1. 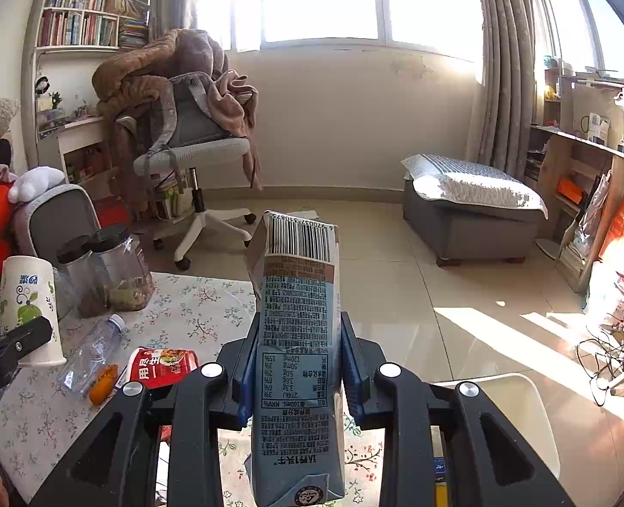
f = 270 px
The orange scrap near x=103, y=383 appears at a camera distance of 272 mm.
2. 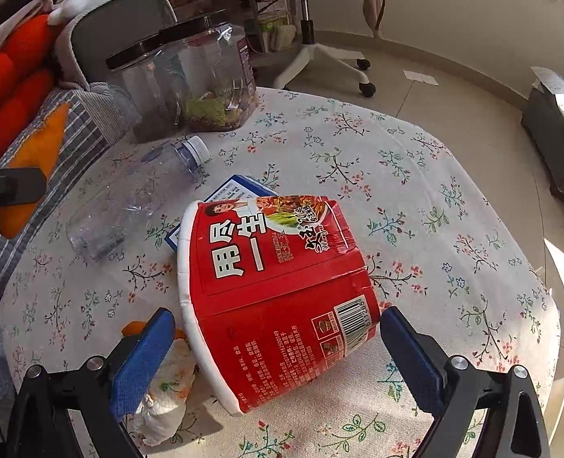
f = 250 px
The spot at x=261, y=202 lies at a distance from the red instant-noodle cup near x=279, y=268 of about 43 mm.
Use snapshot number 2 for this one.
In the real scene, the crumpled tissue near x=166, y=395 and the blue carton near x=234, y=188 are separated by 176 mm, point to point.
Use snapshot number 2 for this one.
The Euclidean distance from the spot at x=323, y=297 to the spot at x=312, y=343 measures 21 mm.
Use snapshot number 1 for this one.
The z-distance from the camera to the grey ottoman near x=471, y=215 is 910 mm.
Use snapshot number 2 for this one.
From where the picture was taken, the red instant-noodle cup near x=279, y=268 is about 112 mm away.
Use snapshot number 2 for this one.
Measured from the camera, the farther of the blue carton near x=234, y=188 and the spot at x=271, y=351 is the blue carton near x=234, y=188.
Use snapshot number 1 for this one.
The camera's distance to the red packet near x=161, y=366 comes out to 252 mm.
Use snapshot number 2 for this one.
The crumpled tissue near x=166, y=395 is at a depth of 118 mm.
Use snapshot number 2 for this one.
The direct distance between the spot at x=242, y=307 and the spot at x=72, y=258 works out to 270 mm.
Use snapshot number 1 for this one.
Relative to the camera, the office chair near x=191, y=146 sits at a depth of 862 mm.
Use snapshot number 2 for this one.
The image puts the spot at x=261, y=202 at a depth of 138 mm.
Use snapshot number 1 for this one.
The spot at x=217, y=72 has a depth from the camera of 1027 mm.
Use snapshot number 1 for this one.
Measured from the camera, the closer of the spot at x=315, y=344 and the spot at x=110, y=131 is the spot at x=315, y=344.
